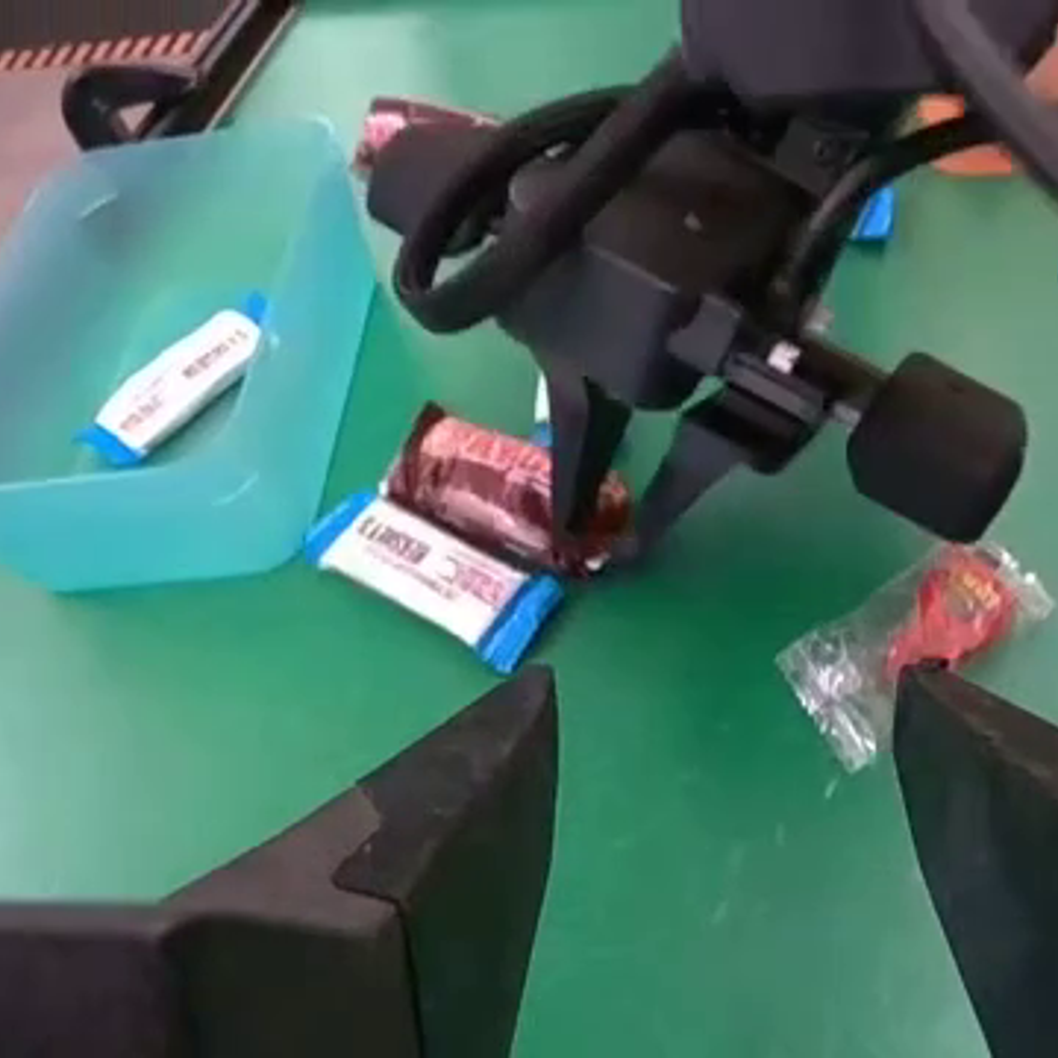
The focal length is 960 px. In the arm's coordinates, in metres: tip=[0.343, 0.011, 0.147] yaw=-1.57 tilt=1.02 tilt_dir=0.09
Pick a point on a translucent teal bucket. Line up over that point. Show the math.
Translucent teal bucket: pixel (110, 365)
Where the gripper would land: (781, 1004)
Offset right in the picture ≈ -0.262 m
Offset up in the picture ≈ 0.253 m
Picture right, in the arm's axes = (cos(yaw), sin(yaw)) = (cos(-1.57), sin(-1.57)) = (0.001, -1.000)
Picture up, in the arm's axes = (-sin(yaw), cos(yaw)) = (1.000, 0.001)
Move = offset right × picture right + offset up × picture up = -0.262 × (0.001, -1.000) + 0.253 × (1.000, 0.001) = (0.253, 0.262) m
Target = tip + move = (0.343, 0.011) + (0.253, 0.262) = (0.596, 0.273) m
Length of the move = √(0.253² + 0.262²) = 0.364 m
Lined up before the move (within 0.02 m)? 0.364 ≥ 0.02, so no
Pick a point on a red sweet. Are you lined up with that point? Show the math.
Red sweet: pixel (915, 624)
Where the gripper would land: (781, 1004)
Offset right in the picture ≈ 0.047 m
Offset up in the picture ≈ 0.095 m
Picture right, in the arm's axes = (cos(yaw), sin(yaw)) = (cos(-1.57), sin(-1.57)) = (0.001, -1.000)
Picture up, in the arm's axes = (-sin(yaw), cos(yaw)) = (1.000, 0.001)
Move = offset right × picture right + offset up × picture up = 0.047 × (0.001, -1.000) + 0.095 × (1.000, 0.001) = (0.095, -0.047) m
Target = tip + move = (0.343, 0.011) + (0.095, -0.047) = (0.438, -0.036) m
Length of the move = √(0.095² + (-0.047)²) = 0.106 m
Lined up (within 0.02 m)? 0.106 ≥ 0.02, so no
